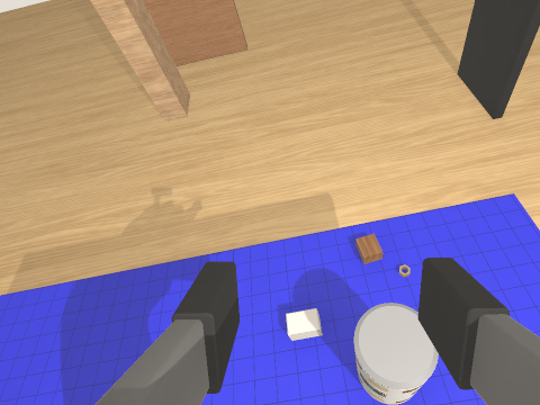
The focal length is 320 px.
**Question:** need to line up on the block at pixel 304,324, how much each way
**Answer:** 0.3 cm to the left, 17.2 cm down.

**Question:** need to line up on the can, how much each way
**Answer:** 6.4 cm to the right, 12.0 cm down.

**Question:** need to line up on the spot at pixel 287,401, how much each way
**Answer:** 2.2 cm to the left, 24.2 cm down.

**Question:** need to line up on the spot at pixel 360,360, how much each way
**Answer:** 3.9 cm to the right, 12.9 cm down.

